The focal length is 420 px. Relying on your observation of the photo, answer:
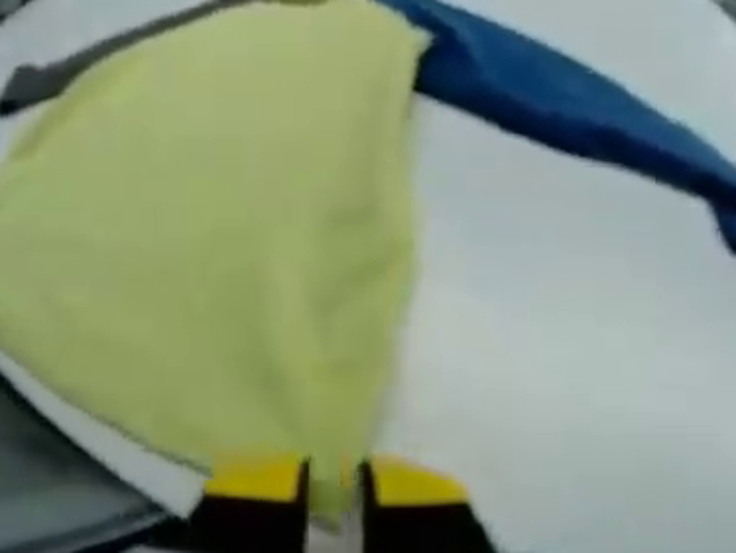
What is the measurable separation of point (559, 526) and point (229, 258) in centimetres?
16.3

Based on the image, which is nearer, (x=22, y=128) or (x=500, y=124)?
(x=500, y=124)

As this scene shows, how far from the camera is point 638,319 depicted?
147mm

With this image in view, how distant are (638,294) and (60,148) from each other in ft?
1.253

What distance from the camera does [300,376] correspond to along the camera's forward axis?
0.438 feet

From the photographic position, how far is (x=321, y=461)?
116 millimetres

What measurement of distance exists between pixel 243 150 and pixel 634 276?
0.207m

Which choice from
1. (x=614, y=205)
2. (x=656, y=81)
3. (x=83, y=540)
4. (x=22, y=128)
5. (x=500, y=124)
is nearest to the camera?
(x=83, y=540)

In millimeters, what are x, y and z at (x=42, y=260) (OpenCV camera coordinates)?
(-186, -8, 184)

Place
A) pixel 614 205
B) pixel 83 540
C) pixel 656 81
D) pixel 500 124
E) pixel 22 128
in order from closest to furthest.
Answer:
1. pixel 83 540
2. pixel 614 205
3. pixel 500 124
4. pixel 656 81
5. pixel 22 128

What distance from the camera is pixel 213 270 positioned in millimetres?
163

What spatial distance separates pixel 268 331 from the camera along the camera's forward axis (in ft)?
0.474

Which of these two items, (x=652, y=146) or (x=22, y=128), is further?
(x=22, y=128)

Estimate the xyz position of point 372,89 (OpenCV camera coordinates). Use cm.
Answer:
(0.5, -11.2, 23.1)

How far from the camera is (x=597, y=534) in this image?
10.6 cm

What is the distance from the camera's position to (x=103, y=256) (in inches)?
7.01

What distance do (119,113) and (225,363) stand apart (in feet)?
0.775

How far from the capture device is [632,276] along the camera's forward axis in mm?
158

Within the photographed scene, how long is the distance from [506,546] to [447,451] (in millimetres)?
40

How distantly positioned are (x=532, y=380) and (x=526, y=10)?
35.1 centimetres

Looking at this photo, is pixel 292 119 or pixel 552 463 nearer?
pixel 552 463

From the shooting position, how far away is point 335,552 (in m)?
0.110

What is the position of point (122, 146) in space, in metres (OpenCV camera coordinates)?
(-0.160, -0.086, 0.229)
